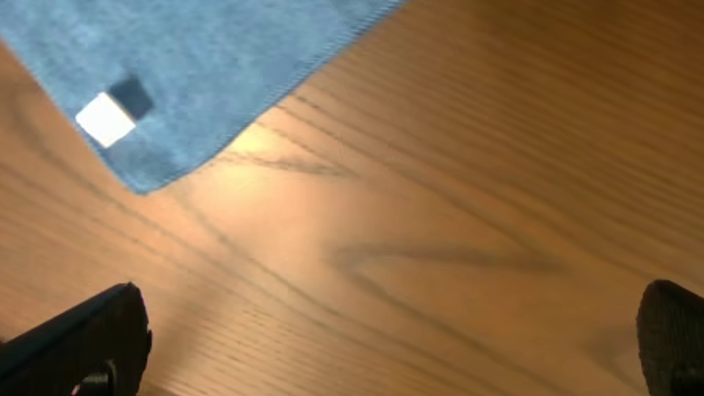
Question: How wide is the small white tag from the gripper's point of view? Roughly is fine. Spell it out.
Answer: two centimetres

